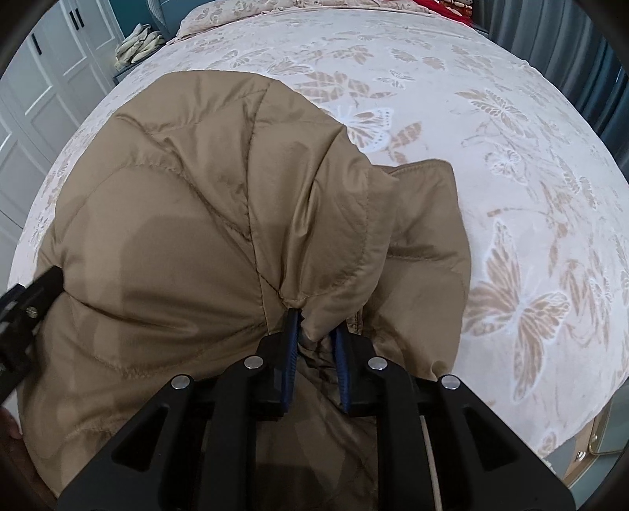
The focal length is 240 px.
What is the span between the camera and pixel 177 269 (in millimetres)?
86

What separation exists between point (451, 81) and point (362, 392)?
1.443 ft

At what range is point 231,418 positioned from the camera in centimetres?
4.9

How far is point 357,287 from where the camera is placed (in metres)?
0.091

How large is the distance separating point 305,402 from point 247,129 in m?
0.125

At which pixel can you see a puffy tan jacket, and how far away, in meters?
(205, 235), 0.094 meters

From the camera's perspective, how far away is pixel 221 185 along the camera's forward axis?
9.6 centimetres

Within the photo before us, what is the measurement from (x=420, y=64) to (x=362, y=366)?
0.478m

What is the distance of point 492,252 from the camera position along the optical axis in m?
0.150

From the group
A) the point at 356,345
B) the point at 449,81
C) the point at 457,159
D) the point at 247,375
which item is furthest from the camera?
the point at 449,81

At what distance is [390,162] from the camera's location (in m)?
0.195

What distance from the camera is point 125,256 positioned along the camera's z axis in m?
0.075

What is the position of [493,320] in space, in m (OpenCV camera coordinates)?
(0.123, 0.045, 0.129)

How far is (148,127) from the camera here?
0.088 m

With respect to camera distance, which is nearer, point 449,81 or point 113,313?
point 113,313

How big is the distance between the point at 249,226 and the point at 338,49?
0.461 meters

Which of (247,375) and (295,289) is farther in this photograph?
(295,289)

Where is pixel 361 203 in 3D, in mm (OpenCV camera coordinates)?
(16, -18, 82)
